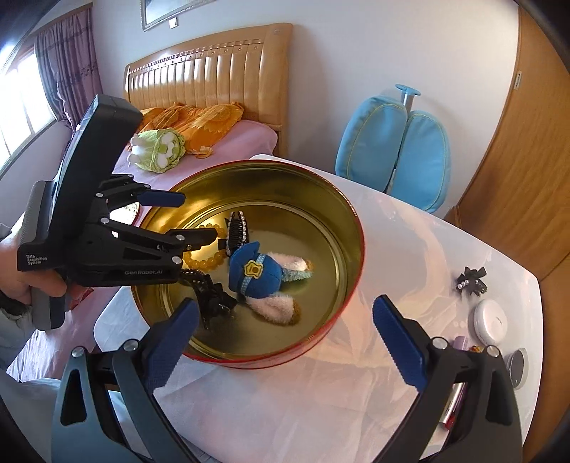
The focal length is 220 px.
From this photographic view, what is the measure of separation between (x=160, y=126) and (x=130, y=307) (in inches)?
48.02

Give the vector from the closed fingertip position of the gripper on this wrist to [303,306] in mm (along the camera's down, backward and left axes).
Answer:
(48, -126, -18)

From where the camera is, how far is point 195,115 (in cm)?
103.7

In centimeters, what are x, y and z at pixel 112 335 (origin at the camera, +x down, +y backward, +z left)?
(13.7, -20.8, 24.6)

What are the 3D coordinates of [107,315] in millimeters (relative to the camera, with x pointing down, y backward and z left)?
(116, -226, 268)

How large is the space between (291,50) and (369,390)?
1266 mm

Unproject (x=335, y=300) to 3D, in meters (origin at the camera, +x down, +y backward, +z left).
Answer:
(0.078, -0.258, -0.059)

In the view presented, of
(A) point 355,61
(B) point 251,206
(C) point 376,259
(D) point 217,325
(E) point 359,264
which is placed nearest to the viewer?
(E) point 359,264

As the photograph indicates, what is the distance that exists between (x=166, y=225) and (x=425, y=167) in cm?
77.1

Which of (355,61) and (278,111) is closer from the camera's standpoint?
(355,61)

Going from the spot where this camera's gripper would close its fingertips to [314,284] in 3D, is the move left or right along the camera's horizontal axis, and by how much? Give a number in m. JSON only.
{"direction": "right", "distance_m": 0.034}

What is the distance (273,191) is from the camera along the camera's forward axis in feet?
1.122

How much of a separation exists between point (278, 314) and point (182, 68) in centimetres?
160.1

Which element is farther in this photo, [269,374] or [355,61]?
[355,61]

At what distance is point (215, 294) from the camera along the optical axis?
0.234 m

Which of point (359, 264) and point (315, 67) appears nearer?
point (359, 264)

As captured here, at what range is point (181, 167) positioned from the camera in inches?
32.76

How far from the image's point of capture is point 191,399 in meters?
0.176

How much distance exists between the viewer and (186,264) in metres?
0.282

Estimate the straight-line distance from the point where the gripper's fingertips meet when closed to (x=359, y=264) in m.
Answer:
0.099

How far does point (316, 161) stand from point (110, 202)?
48.91 inches

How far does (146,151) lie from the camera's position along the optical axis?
0.760 m

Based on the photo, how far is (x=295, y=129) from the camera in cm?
116.7

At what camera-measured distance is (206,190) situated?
1.028ft

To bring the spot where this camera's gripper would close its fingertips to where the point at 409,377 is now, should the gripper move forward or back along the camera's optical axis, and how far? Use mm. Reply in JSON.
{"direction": "back", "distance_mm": 64}

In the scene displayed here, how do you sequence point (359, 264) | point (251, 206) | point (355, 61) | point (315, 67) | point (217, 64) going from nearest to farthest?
point (359, 264) → point (251, 206) → point (355, 61) → point (315, 67) → point (217, 64)

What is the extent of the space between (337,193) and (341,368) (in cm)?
20.9
